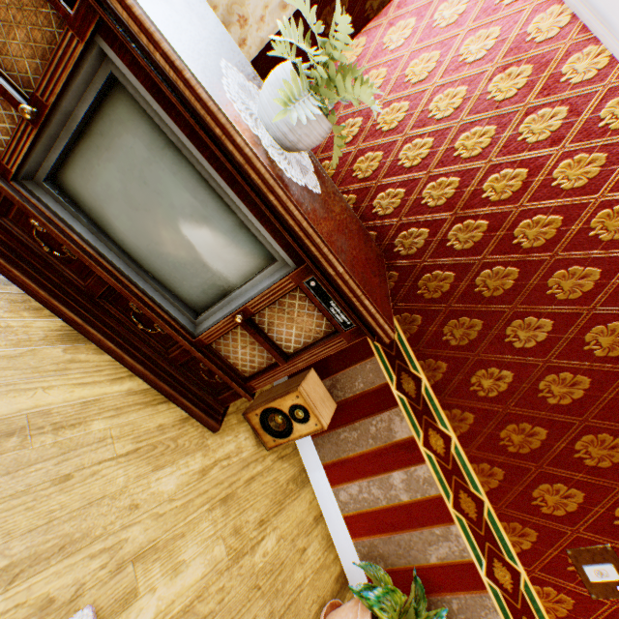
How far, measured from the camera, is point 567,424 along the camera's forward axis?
178cm

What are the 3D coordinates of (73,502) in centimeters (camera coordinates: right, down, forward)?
(-104, 85, 136)

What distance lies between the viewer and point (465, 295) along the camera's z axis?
2053 mm

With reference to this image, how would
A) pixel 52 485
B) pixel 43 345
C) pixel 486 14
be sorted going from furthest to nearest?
pixel 486 14 > pixel 43 345 > pixel 52 485

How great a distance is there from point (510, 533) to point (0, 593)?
2491 millimetres

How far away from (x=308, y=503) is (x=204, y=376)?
4.53 ft

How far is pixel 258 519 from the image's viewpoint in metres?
2.04

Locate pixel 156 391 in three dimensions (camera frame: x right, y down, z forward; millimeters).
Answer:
(-944, 503, 1906)

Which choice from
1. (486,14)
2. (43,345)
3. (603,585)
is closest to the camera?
(43,345)

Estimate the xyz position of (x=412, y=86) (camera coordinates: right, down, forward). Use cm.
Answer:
(75, -163, 226)

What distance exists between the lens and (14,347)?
1.46m

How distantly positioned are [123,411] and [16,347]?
58cm

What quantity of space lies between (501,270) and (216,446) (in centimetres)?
217

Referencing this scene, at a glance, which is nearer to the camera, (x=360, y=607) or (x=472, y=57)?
(x=360, y=607)

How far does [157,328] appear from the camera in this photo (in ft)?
5.79

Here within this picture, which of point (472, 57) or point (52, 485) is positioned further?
point (472, 57)

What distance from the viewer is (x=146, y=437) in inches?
68.3

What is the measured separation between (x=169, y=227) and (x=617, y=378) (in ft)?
8.03

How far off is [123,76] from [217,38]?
582mm

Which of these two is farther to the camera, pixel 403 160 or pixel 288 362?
pixel 403 160

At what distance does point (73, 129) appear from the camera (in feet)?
4.17

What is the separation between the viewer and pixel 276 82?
1.25 meters

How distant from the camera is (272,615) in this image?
71.6 inches
